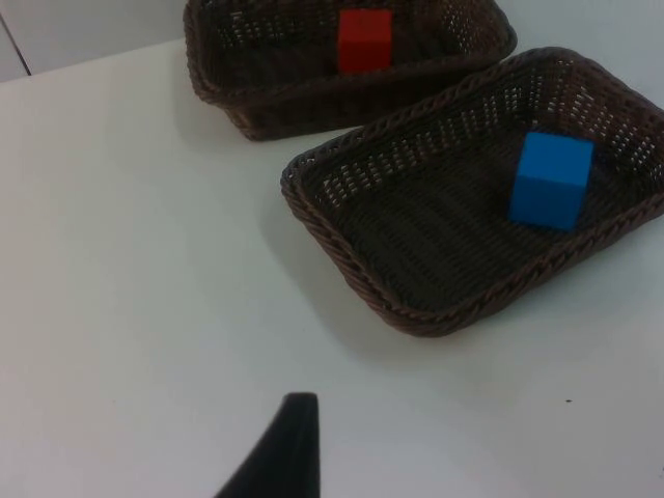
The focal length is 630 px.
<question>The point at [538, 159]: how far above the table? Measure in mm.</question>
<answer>63 millimeters</answer>
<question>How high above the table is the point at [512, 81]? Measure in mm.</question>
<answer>55 millimeters</answer>
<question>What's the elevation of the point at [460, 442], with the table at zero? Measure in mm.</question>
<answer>0 millimeters</answer>
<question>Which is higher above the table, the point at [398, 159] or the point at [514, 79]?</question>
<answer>the point at [514, 79]</answer>
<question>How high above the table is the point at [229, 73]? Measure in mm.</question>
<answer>19 millimeters</answer>
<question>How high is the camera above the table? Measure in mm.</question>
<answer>391 millimeters</answer>
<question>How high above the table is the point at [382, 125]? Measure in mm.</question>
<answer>62 millimeters</answer>
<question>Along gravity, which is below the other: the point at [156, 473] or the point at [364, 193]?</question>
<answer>the point at [156, 473]</answer>
